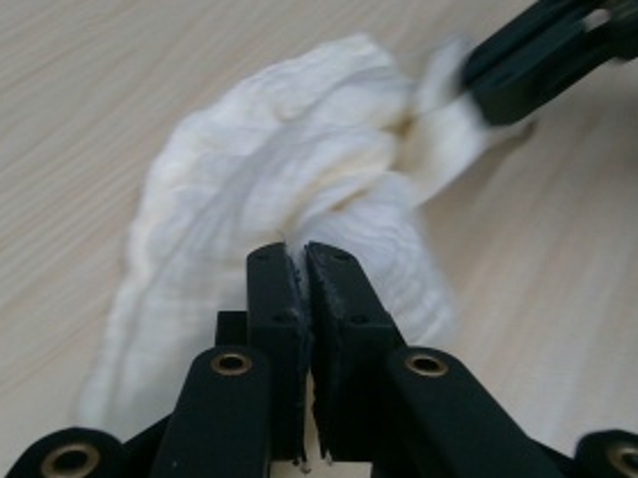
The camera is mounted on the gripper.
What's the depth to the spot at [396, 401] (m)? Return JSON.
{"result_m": 0.069}
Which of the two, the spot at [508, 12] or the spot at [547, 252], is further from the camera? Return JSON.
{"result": "spot at [508, 12]"}
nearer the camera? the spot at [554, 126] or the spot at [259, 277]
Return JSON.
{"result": "spot at [259, 277]"}
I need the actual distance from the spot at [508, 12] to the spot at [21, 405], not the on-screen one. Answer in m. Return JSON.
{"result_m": 0.346}
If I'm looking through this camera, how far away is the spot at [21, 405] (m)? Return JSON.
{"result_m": 0.155}
